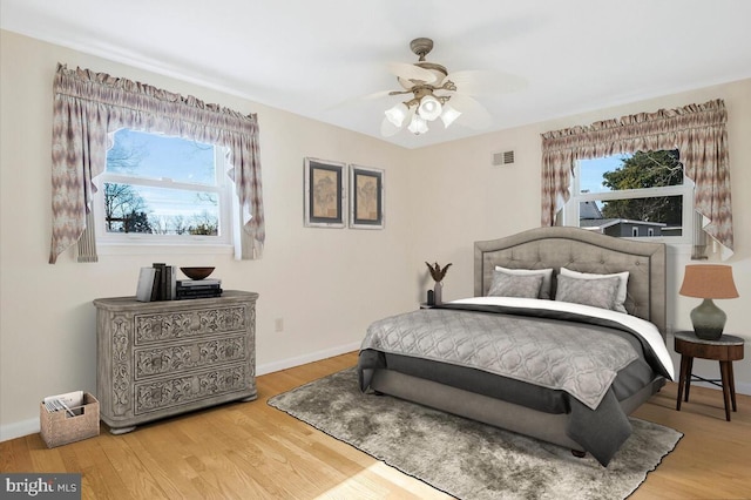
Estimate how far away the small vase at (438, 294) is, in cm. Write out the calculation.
Edges: (438, 281), (437, 305)
Actual span ≈ 26.5 cm
Apparent span = √((438 − 437)² + (305 − 281)²) = 24 px
Focal length ≈ 430 px
Depth = focal length × actual span / apparent span = 430 × 26.5 / 24 = 474.8 cm
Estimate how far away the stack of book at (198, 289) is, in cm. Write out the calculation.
Edges: (175, 290), (222, 287)
Actual span ≈ 33.3 cm
Apparent span = √((222 − 175)² + (290 − 287)²) = 47 px
Depth = focal length × actual span / apparent span = 430 × 33.3 / 47 = 304.7 cm
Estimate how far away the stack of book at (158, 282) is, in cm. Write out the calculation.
Edges: (137, 282), (176, 282)
Actual span ≈ 25.8 cm
Apparent span = 176 − 137 = 39 px
Depth = focal length × actual span / apparent span = 430 × 25.8 / 39 = 284.5 cm
